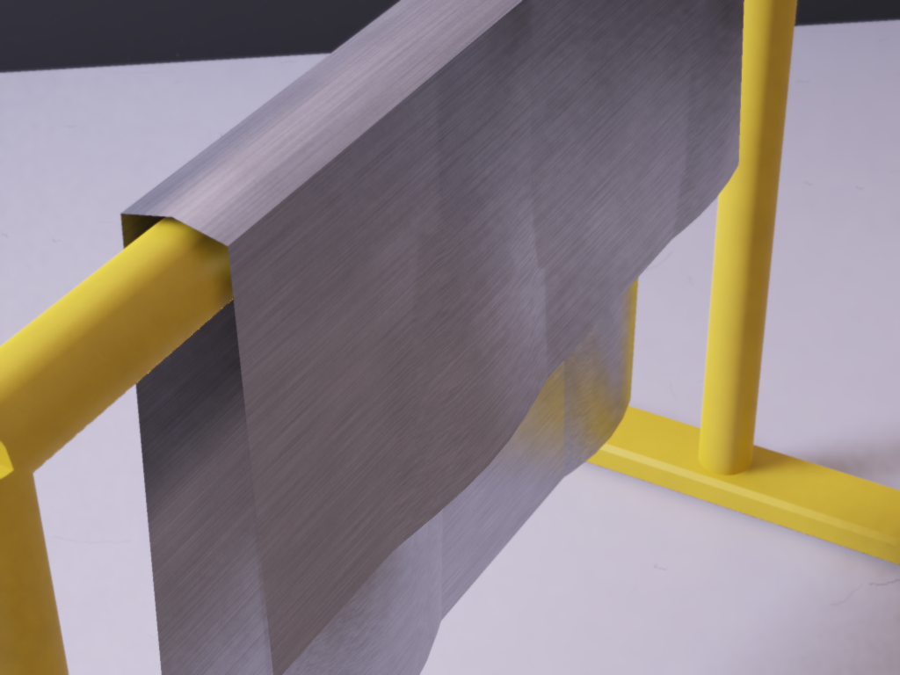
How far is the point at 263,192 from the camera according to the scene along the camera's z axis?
1.186 feet

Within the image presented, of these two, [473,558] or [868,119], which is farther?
[868,119]

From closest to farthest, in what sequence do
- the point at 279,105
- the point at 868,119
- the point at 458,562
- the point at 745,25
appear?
the point at 279,105 < the point at 458,562 < the point at 745,25 < the point at 868,119

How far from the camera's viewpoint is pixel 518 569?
698mm

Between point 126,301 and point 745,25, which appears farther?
point 745,25

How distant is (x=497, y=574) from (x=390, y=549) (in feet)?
0.844

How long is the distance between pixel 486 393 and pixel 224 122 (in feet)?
1.784

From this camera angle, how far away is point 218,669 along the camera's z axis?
0.455 metres

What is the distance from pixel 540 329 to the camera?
0.484 m

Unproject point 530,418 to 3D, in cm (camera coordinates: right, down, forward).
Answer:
(2.4, 2.5, 58.4)

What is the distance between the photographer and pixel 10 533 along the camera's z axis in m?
0.317

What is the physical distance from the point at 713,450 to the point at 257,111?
366mm

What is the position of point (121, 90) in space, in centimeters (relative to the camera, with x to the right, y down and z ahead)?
(-17.1, -12.8, 100.5)

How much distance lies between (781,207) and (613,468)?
215mm

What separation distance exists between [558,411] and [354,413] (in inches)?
7.90

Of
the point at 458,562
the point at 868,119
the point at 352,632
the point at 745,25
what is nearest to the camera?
the point at 352,632

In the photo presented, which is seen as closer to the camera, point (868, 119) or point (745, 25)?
point (745, 25)

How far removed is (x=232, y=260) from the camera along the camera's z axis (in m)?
0.351

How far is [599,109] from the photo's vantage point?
0.483 meters

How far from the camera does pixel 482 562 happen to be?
23.04 inches

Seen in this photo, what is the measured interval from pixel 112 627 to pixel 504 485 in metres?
0.175

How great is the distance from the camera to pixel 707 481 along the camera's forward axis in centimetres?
72.1

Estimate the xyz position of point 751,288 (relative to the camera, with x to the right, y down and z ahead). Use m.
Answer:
(0.105, -0.017, 0.674)
